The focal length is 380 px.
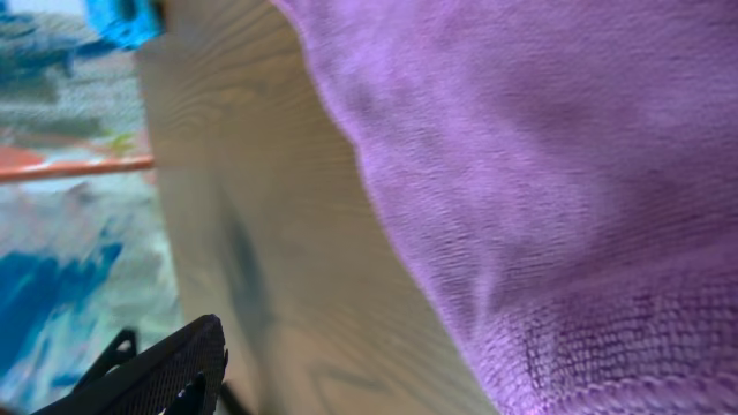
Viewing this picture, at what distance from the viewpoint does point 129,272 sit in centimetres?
105.4

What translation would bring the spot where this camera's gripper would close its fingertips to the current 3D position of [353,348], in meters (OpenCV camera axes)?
(-0.007, 0.051, 0.130)

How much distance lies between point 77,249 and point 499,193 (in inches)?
46.77

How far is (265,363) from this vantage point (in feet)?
1.25

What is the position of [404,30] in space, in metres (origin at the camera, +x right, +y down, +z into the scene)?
(0.015, -0.066, 0.141)

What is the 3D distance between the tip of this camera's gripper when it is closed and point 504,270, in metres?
0.05

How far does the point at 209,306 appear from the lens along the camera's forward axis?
578 mm

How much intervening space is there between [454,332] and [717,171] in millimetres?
99

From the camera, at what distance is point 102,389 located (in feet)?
0.20

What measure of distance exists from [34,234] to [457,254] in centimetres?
117.6

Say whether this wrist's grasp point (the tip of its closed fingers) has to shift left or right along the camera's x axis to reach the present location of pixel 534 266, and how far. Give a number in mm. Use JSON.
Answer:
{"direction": "right", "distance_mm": 51}

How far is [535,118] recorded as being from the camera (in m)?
0.11

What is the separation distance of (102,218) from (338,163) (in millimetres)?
1069

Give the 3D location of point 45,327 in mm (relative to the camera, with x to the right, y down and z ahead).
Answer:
(-827, 316, 957)

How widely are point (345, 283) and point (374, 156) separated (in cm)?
8.4

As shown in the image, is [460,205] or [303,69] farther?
[303,69]

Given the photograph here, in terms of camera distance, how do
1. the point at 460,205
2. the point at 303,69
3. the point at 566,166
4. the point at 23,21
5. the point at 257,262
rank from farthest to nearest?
the point at 23,21 > the point at 257,262 > the point at 303,69 > the point at 460,205 > the point at 566,166

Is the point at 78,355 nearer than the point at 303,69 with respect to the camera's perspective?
No

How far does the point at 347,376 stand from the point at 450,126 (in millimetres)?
178

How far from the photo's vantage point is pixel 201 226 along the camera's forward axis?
1.684 feet

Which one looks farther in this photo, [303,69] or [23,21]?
[23,21]

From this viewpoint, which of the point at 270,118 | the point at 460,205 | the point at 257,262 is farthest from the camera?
the point at 257,262

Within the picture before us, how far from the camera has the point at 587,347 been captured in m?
0.08

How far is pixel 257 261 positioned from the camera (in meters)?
0.34

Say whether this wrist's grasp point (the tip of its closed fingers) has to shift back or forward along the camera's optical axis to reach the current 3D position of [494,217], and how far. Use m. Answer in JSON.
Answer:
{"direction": "forward", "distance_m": 0.029}

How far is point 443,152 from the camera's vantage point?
0.14m

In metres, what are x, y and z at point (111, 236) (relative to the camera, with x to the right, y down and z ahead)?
(-0.700, 0.086, 1.021)
